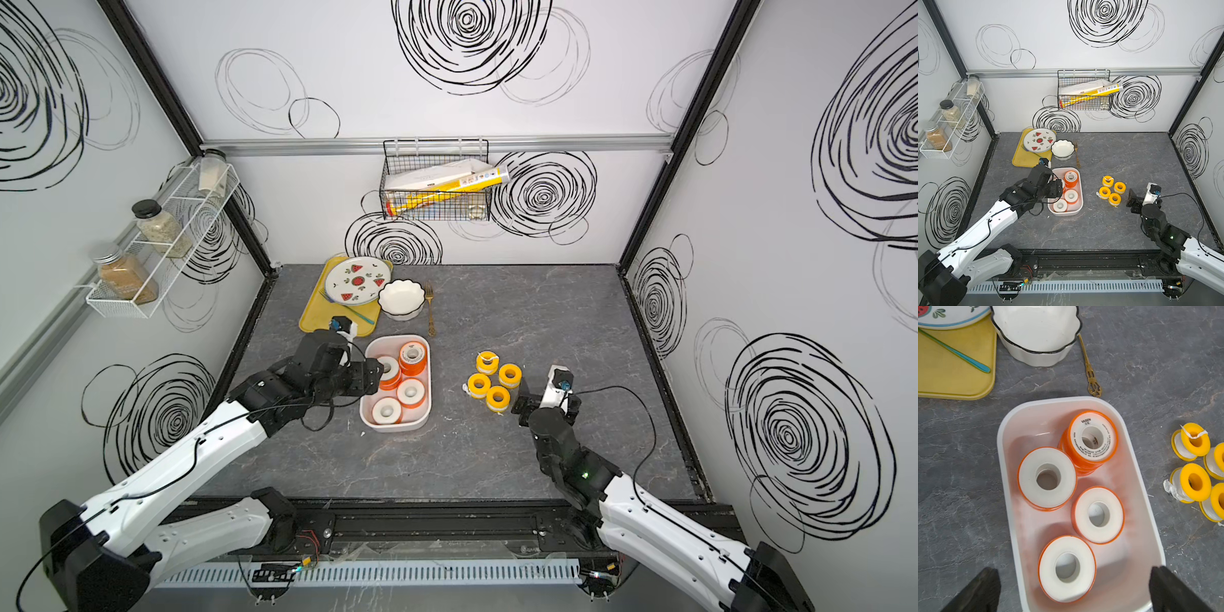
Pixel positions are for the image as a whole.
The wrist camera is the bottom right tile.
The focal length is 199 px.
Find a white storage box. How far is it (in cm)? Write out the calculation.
Position in the image: (1142, 495)
Edge pixels: (1009, 527), (1150, 506)
Size in pixels = √((1150 − 1009)² + (527 − 506)²) = 143 px
True size ≈ 16.4 cm
Depth = focal length × true size ÷ size in pixels = 199 × 16.4 ÷ 143 = 22.8 cm
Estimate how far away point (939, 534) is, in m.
0.245
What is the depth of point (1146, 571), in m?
0.246
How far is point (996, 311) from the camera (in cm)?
30.4
